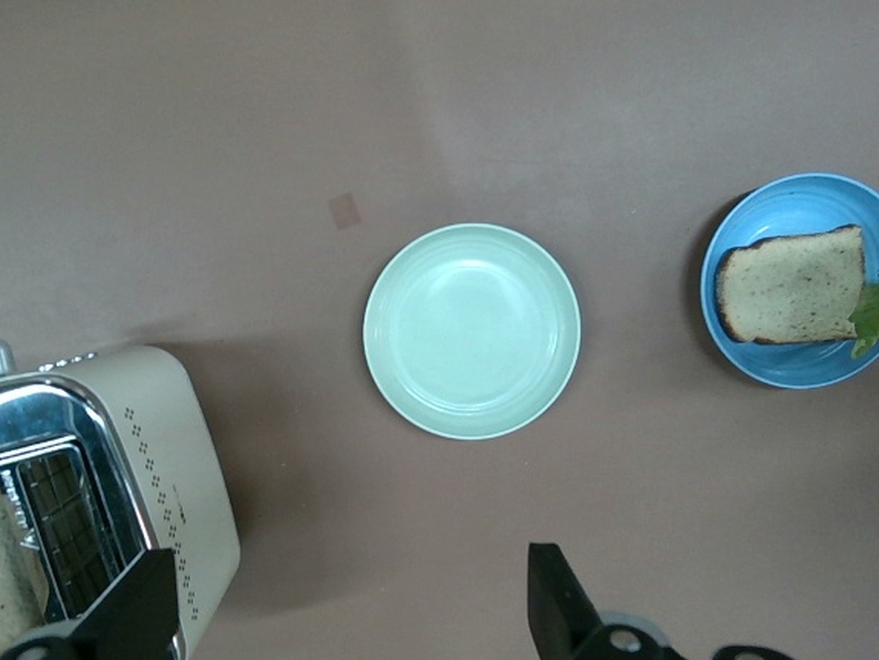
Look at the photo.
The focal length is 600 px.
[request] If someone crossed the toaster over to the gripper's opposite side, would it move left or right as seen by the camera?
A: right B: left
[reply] A: right
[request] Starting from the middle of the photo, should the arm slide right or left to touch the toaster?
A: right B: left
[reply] B: left
